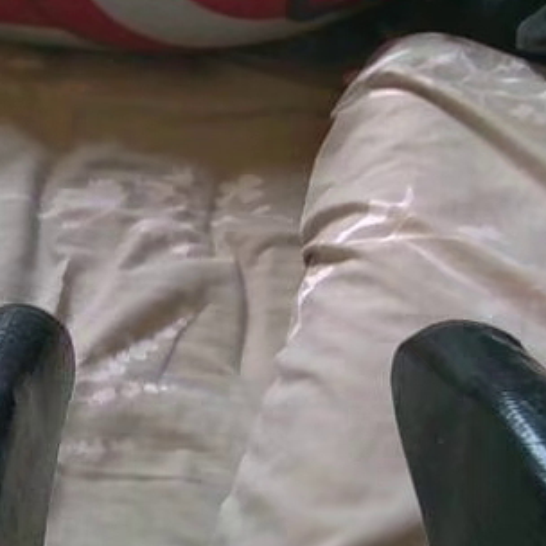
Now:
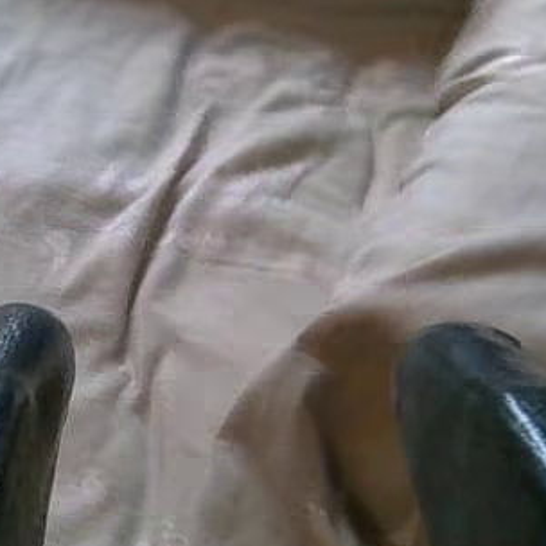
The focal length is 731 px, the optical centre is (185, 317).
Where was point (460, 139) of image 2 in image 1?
[334, 343]
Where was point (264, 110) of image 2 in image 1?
[128, 264]
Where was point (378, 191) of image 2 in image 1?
[254, 341]
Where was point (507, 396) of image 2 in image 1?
on the gripper
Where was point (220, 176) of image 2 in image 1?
[89, 364]
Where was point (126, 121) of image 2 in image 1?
out of view
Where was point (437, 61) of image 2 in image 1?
[300, 176]
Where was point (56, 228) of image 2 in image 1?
out of view
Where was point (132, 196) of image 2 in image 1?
out of view
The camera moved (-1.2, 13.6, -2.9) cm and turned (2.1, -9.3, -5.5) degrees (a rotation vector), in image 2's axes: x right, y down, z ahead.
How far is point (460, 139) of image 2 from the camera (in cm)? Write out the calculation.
Same point in image 1: (334, 343)
Lens distortion: small
With the camera's turn undone = (334, 343) rotated by (-2.1, 9.3, 5.5) degrees = (459, 393)
Disparity in y = 393 − 139 = 254 px
Pixels from centre = 393 − 317 = 76 px
Depth = (focal length × move down − pixels from centre × move ahead) ÷ disparity = (731 × 13.6 − 76 × (-2.9)) ÷ 254 = (9941.6 − (-220.4)) ÷ 254 = 10162 ÷ 254 = 40.0 cm
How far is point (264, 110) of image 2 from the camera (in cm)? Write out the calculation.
Same point in image 1: (128, 264)
Lens distortion: small
With the camera's turn undone = (128, 264) rotated by (-2.1, 9.3, 5.5) degrees = (251, 291)
Disparity in y = 291 − 110 = 181 px
Pixels from centre = 291 − 317 = -26 px
Depth = (focal length × move down − pixels from centre × move ahead) ÷ disparity = (731 × 13.6 − (-26) × (-2.9)) ÷ 181 = (9941.6 − 75.4) ÷ 181 = 9866.2 ÷ 181 = 54.5 cm
